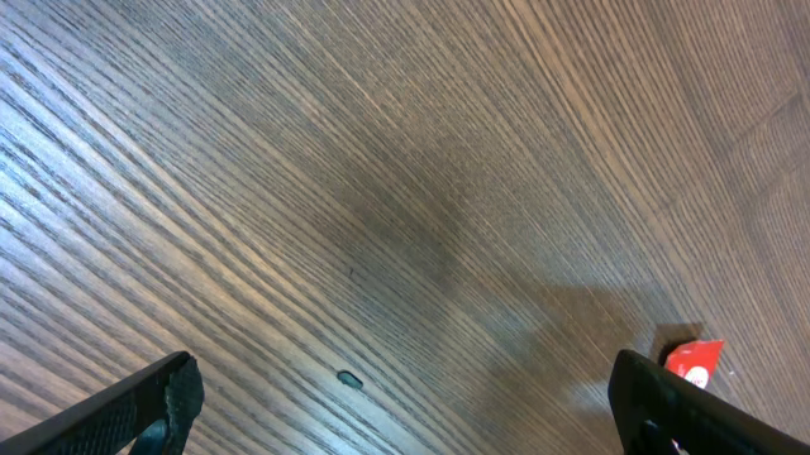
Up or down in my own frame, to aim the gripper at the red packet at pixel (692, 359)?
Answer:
down
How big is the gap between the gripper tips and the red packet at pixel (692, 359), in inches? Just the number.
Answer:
8.3
